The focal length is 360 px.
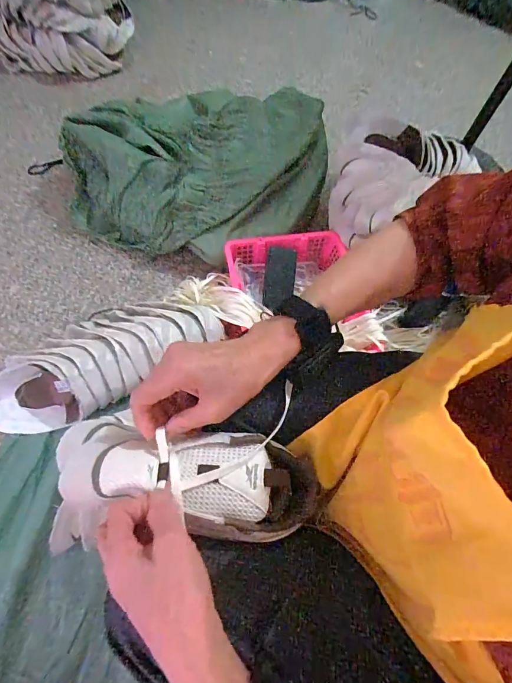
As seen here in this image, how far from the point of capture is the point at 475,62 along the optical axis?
1160 millimetres

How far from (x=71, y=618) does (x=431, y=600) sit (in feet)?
2.230

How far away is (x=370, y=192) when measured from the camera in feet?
2.746

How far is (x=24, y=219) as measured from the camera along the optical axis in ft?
3.405

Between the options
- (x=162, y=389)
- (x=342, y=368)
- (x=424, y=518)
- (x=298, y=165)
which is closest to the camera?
(x=424, y=518)

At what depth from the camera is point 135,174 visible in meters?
0.910

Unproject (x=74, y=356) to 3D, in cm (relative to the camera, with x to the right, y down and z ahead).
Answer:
(-36.4, 3.0, 71.6)

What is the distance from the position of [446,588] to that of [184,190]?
87.4cm

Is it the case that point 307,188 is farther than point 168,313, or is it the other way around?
point 307,188

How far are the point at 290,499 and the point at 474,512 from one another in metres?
0.179

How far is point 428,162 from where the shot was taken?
854 mm

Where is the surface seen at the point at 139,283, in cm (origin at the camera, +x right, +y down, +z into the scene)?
(-31.5, -15.7, 96.9)

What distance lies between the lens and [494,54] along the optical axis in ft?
3.837

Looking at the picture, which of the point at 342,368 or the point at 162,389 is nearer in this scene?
the point at 162,389

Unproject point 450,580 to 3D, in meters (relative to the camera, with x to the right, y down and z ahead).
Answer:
(0.119, 0.146, 0.220)

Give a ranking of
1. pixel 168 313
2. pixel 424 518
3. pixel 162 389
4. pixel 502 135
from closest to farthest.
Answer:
1. pixel 424 518
2. pixel 162 389
3. pixel 168 313
4. pixel 502 135

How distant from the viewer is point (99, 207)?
100.7cm

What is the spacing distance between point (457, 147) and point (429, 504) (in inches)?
38.24

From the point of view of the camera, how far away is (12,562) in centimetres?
65.0

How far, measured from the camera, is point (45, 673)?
0.589 meters

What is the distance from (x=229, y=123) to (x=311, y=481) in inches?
32.07

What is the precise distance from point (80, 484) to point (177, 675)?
0.167m

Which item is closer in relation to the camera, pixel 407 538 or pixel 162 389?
pixel 407 538
